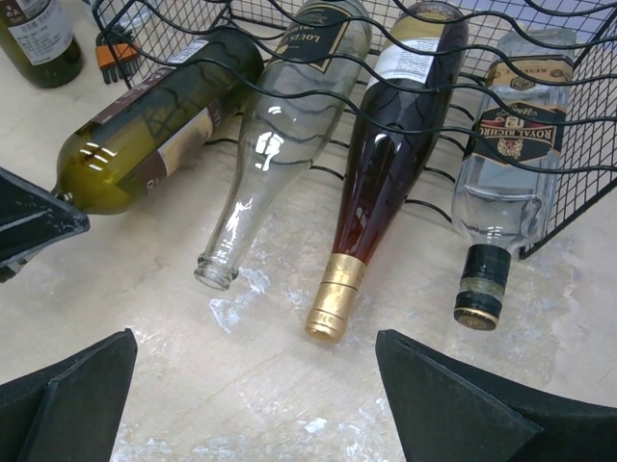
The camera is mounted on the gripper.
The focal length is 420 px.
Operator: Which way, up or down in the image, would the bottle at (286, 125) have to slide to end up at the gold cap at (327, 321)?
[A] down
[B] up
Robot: A
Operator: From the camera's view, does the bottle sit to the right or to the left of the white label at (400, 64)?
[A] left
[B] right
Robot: A
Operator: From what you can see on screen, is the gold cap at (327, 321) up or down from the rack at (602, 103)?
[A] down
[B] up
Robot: A
